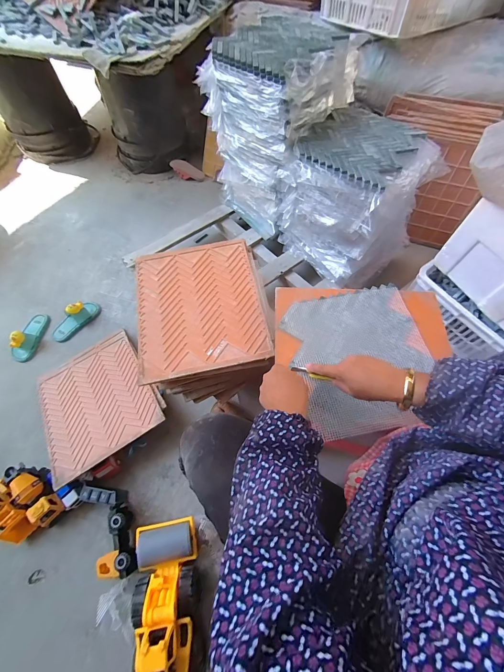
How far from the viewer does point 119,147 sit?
3.702ft

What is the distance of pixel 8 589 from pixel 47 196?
1268 mm

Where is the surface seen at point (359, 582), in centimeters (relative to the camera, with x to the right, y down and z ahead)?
(10.7, 24.6, 27.7)

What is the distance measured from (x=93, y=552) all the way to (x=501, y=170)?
1100 mm

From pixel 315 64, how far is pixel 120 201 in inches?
33.43

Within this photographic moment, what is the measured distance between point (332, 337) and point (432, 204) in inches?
28.62

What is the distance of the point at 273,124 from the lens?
657 millimetres

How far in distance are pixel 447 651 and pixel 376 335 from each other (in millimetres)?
480

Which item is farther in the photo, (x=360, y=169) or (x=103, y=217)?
(x=103, y=217)

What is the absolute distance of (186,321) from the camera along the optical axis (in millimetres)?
636

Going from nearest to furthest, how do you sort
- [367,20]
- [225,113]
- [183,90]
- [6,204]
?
[225,113] → [367,20] → [6,204] → [183,90]

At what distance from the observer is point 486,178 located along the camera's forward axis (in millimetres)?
508

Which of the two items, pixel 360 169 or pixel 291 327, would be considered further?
pixel 360 169

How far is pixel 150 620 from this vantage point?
19.08 inches

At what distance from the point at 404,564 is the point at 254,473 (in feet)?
0.55

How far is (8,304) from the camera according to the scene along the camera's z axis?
0.89 m

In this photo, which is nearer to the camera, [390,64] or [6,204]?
[390,64]

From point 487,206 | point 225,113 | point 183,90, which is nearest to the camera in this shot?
point 487,206

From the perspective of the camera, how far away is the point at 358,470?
0.42 m

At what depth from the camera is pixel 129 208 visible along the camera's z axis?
1.12 meters

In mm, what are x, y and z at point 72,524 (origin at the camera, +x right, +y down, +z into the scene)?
(-405, 427, 628)

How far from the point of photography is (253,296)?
658mm

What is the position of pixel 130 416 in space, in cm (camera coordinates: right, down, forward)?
(-31.1, 20.5, 70.9)
